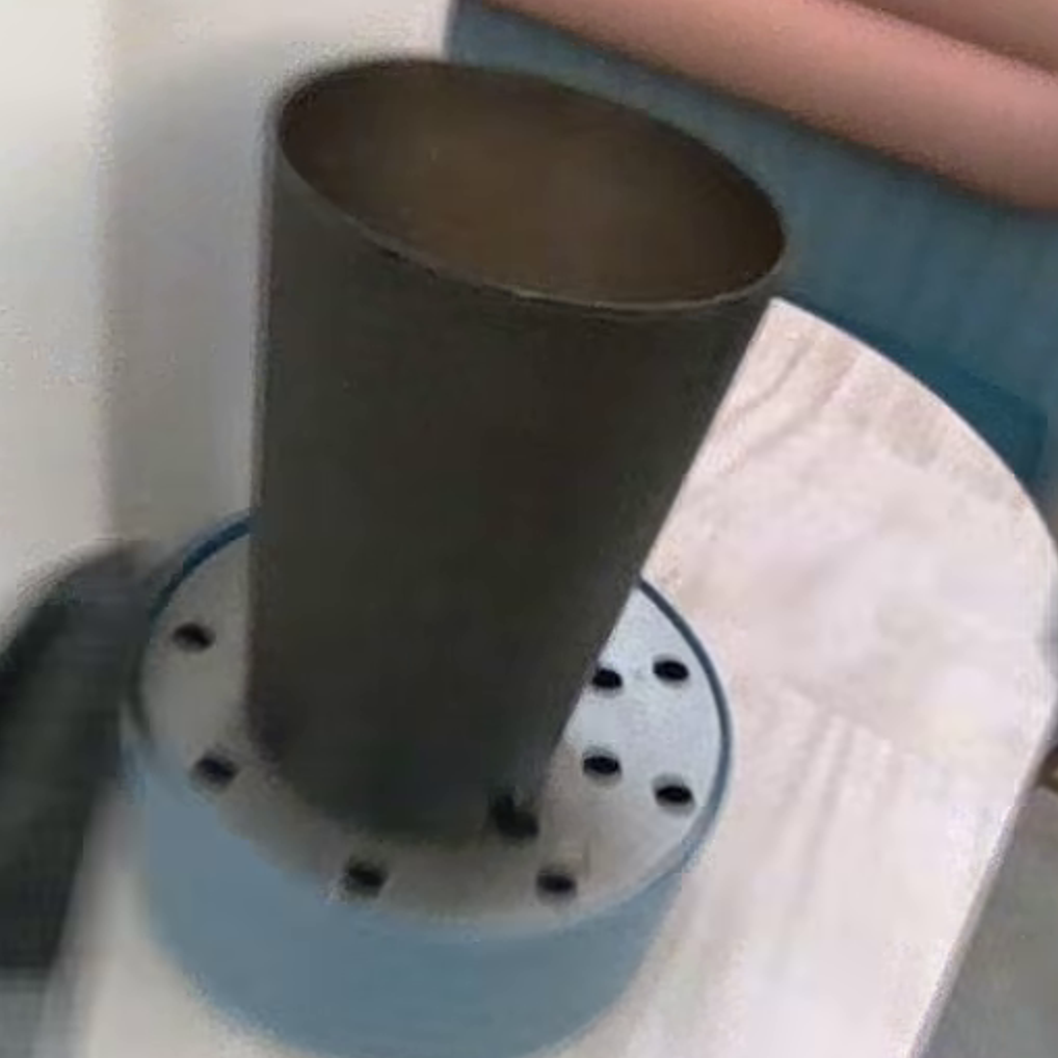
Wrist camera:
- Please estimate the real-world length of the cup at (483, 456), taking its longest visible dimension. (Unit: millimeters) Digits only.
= 131
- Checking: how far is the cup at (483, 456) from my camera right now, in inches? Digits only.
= 7.5
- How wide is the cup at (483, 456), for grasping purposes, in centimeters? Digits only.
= 6.7
